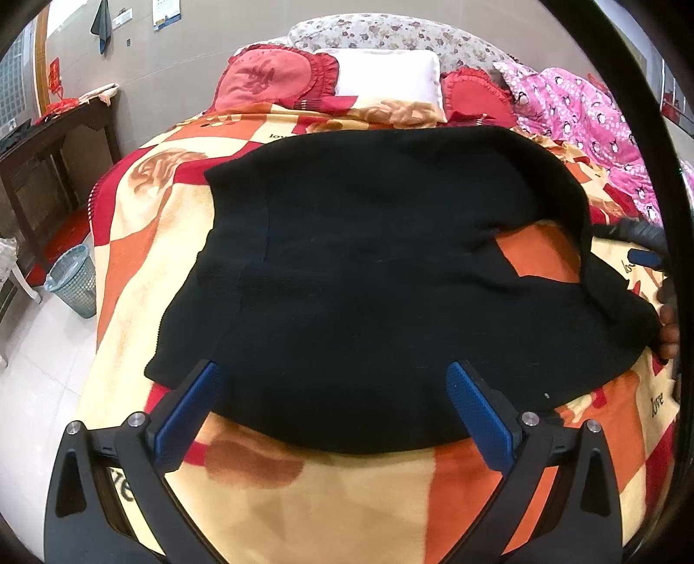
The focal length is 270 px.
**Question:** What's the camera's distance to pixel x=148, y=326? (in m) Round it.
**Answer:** 0.17 m

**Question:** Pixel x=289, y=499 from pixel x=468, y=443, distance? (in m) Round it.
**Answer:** 0.11 m

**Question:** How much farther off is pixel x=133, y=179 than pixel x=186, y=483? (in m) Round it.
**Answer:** 0.27 m

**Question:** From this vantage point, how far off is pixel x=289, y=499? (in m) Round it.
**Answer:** 0.11 m

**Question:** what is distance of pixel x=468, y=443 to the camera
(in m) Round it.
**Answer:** 0.12 m

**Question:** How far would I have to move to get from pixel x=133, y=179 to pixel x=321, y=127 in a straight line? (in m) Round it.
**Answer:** 0.47 m

